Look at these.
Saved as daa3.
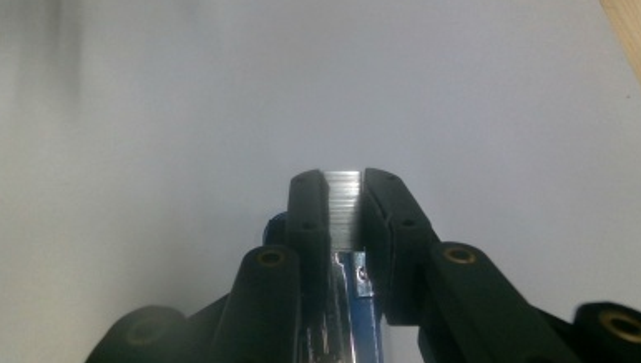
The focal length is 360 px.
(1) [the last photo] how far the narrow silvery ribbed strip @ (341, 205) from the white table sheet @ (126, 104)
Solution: Straight line: 7.6 inches.
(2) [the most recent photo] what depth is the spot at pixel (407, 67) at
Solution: The depth is 9.3 inches.
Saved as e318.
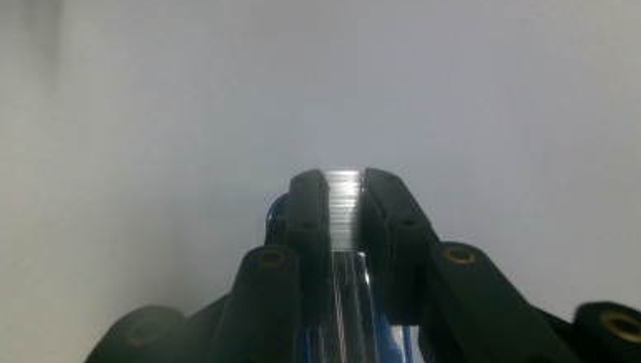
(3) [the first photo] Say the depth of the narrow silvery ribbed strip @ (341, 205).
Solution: Close to 4.3 inches.
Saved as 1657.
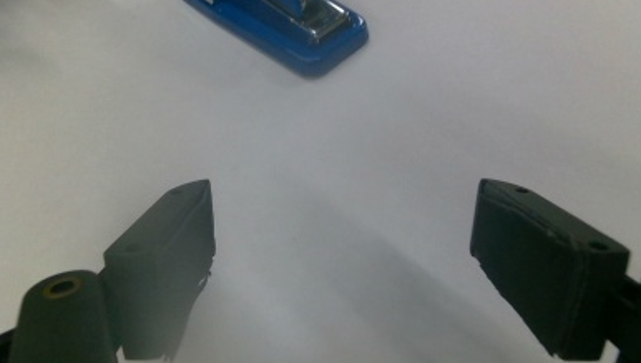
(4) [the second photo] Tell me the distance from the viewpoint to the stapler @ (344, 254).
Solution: 4.0 inches, roughly.
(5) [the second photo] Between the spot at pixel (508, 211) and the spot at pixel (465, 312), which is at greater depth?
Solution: My answer is the spot at pixel (508, 211).
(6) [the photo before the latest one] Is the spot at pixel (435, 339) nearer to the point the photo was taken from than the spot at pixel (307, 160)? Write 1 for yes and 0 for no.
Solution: 1
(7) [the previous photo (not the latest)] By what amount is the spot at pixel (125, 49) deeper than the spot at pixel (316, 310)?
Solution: Close to 5.2 inches.
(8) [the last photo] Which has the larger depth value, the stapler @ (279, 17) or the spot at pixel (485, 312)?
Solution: The stapler @ (279, 17) is the more distant one.
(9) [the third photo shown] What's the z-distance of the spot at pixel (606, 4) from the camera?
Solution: Somewhere near 7.8 inches.
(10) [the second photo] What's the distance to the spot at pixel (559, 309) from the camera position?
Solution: 5.9 inches, roughly.
